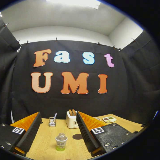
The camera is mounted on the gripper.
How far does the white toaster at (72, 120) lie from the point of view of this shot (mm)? 542 millimeters
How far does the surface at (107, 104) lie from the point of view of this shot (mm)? 978 millimeters
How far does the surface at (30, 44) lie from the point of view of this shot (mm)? 930 millimeters
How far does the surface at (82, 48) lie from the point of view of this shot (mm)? 1092 millimeters
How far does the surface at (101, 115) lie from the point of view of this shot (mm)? 912 millimeters
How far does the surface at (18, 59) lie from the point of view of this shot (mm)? 804 millimeters
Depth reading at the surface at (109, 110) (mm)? 978 millimeters
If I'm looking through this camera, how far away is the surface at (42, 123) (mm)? 562 millimeters
